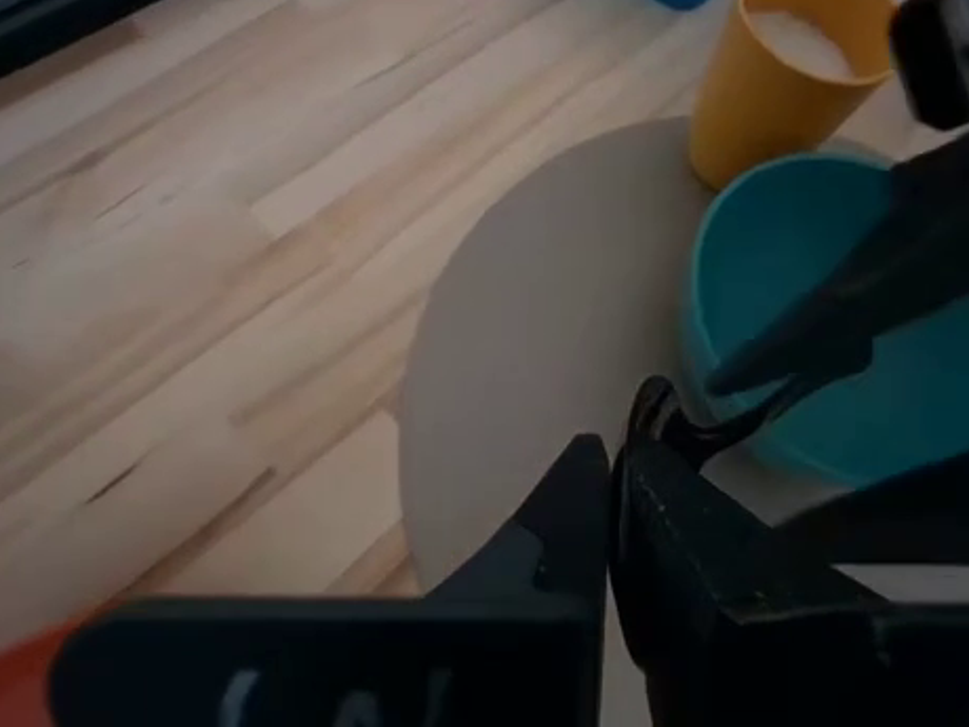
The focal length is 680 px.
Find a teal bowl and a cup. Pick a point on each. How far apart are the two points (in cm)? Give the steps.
Teal bowl: pixel (927, 407), depth ≈ 30.1 cm
Cup: pixel (774, 106), depth ≈ 29.8 cm
Gap in the image plane ≈ 15.0 cm
Depth gap = 30.1 − 29.8 = 0.3 cm
Distance = √(gap in the image plane² + depth gap²) = √(15.0² + 0.3²) = 15.0 cm
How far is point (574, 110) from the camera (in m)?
0.386
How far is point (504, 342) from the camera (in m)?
0.323
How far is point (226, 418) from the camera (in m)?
0.287
